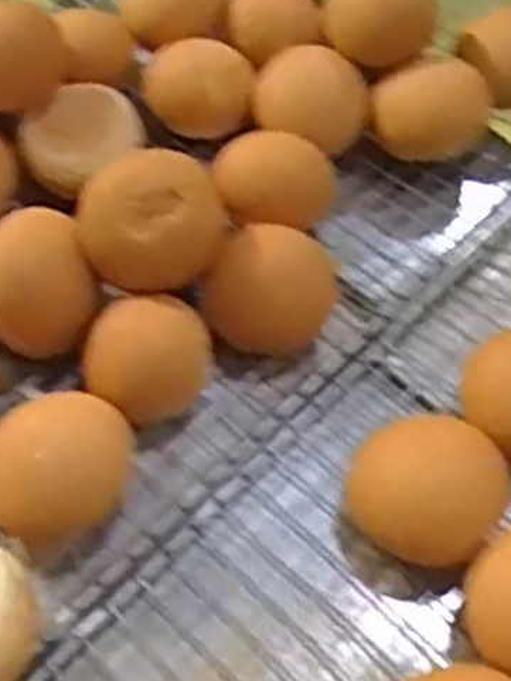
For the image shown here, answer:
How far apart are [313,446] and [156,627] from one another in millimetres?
131

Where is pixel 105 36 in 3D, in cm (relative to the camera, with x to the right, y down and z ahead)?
(-10.4, -21.1, 73.0)

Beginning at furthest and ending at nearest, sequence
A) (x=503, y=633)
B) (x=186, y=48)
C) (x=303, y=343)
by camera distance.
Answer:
(x=186, y=48) > (x=303, y=343) > (x=503, y=633)

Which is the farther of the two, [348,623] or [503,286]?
[503,286]

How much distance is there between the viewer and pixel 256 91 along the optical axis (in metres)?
0.698

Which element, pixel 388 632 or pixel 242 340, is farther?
pixel 242 340

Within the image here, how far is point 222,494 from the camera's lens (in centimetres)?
59.6

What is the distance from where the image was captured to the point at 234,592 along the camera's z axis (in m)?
0.570

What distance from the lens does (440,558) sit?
1.860 feet

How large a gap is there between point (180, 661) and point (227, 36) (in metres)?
0.422

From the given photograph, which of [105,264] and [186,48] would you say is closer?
[105,264]

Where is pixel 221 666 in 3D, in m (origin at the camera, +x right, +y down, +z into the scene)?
(-0.017, 0.161, 0.552)

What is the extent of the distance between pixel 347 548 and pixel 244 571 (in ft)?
0.182

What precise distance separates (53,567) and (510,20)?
1.541ft

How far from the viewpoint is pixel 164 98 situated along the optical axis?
0.730 metres

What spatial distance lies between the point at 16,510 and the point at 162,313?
12.9 centimetres

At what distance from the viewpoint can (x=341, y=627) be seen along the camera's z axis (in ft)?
1.849

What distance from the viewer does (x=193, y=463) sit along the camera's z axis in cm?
60.7

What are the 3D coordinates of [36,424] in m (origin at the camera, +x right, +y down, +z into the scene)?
(-0.114, 0.043, 0.562)

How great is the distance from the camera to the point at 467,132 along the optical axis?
69.3 centimetres

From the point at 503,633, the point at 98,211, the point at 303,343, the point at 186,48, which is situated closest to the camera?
the point at 503,633

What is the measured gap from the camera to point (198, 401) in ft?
2.030

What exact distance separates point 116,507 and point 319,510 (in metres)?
0.110
